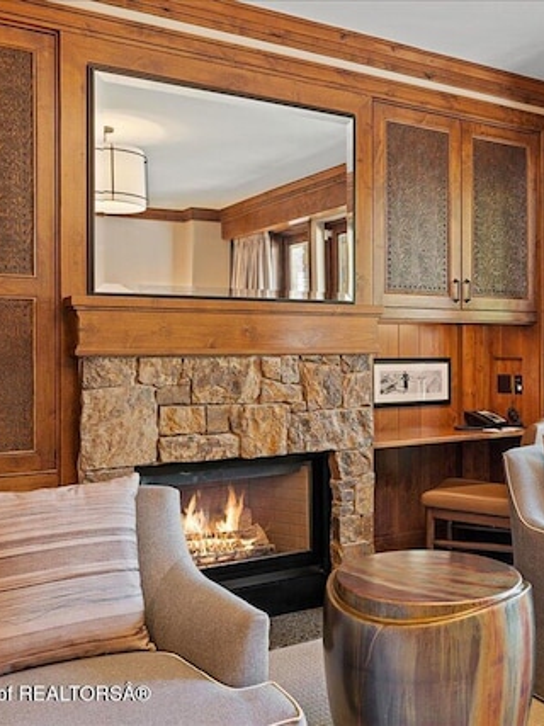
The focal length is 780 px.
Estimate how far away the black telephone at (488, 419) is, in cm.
443.4
